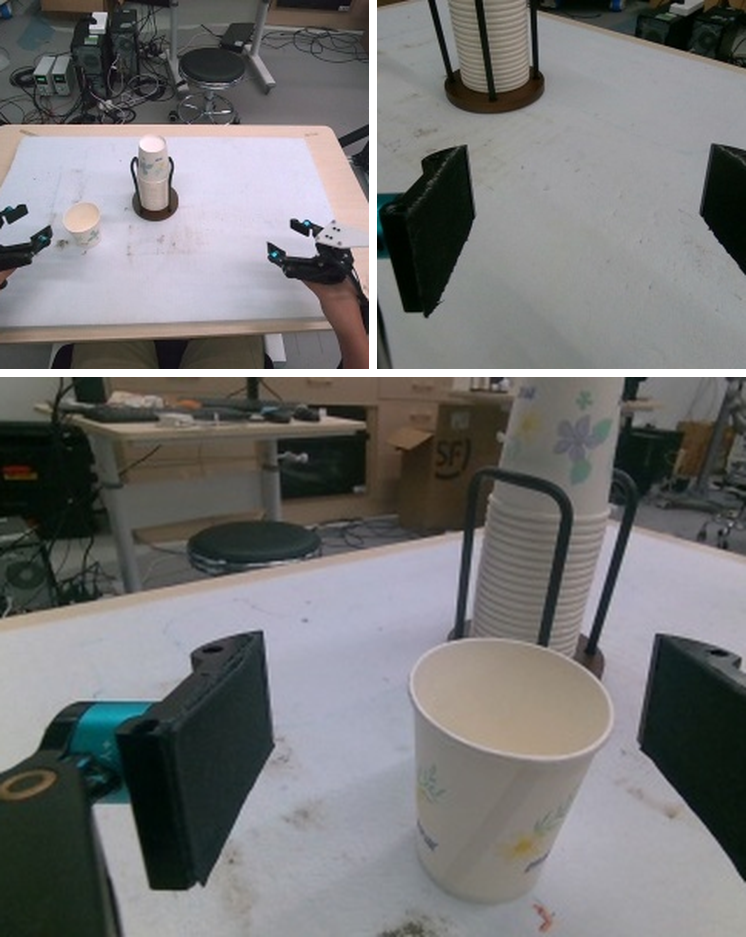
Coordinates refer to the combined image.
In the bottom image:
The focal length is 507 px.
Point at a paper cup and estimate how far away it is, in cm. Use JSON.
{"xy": [511, 768], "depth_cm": 14.4}
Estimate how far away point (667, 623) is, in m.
0.432
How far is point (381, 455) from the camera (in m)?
2.782
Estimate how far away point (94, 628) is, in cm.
35.6
